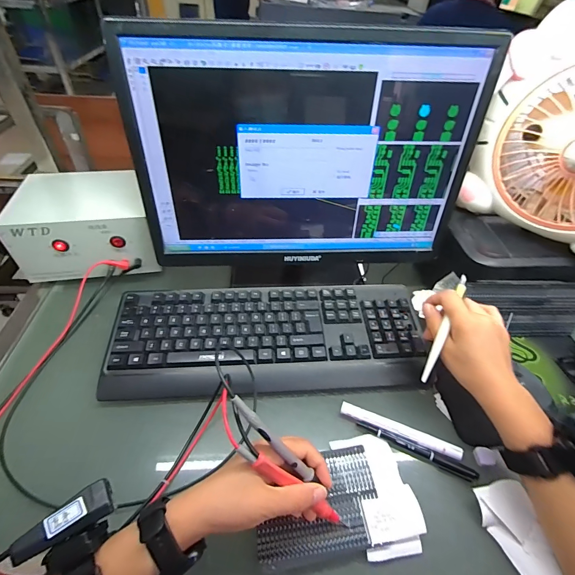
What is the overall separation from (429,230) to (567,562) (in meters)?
0.398

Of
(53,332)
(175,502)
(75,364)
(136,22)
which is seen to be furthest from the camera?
(53,332)

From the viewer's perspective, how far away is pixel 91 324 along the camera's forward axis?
501 mm

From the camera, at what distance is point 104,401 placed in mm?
417

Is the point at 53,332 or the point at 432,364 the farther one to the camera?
the point at 53,332

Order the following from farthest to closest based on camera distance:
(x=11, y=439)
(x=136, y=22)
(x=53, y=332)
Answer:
(x=53, y=332), (x=11, y=439), (x=136, y=22)

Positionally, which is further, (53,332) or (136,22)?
(53,332)

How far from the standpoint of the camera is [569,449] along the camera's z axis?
0.296 metres

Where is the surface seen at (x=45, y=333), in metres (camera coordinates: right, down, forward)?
(-0.364, 0.070, 0.501)

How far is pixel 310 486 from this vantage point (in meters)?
0.304

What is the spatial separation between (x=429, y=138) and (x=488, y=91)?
78mm

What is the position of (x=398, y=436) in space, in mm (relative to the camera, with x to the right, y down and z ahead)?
(132, 177, 397)

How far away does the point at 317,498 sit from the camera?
302 mm

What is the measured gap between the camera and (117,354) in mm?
432

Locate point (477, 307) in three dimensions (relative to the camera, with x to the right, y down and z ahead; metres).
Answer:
(0.231, 0.025, 0.407)

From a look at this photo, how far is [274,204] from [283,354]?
409mm

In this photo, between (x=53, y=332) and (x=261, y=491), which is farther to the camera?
(x=53, y=332)

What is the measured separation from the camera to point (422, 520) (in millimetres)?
334

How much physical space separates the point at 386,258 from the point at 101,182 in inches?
20.48

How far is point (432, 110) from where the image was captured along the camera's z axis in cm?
41.0

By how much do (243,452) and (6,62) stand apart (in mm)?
591

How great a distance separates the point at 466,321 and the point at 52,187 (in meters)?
0.638

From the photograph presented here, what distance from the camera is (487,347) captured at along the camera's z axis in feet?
1.181
